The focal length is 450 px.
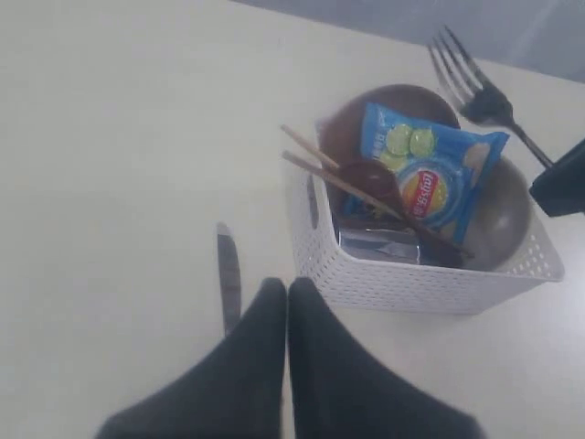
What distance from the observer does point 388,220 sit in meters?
0.37

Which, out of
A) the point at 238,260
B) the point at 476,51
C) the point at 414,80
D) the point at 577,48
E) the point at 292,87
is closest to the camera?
the point at 238,260

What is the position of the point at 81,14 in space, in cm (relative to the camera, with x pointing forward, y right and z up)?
(49.8, -23.0, 20.3)

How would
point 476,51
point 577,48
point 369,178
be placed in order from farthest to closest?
point 577,48 > point 476,51 > point 369,178

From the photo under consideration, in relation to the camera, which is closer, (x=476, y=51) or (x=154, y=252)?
(x=154, y=252)

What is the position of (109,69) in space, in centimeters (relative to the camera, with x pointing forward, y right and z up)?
(46.5, -18.7, 13.3)

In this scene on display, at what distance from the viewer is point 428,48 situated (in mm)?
777

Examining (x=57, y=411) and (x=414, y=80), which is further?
(x=414, y=80)

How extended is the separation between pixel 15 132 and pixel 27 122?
15 millimetres

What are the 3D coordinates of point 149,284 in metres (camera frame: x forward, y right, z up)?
(0.348, -0.109, -0.066)

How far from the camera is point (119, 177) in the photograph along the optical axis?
0.39m

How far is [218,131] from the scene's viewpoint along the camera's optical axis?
473mm

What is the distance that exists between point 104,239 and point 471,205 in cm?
31.9

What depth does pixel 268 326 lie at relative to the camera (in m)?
0.09

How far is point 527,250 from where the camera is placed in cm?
37.3

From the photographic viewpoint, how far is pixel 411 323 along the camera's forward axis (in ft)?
1.36

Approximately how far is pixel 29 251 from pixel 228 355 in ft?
1.02

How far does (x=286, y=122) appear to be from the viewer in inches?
20.54

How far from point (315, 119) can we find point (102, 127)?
9.53 inches

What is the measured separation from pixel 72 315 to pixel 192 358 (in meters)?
0.09

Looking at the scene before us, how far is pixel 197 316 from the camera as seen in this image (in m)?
0.35

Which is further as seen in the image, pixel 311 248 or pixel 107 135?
pixel 107 135

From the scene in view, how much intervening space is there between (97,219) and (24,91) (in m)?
0.15
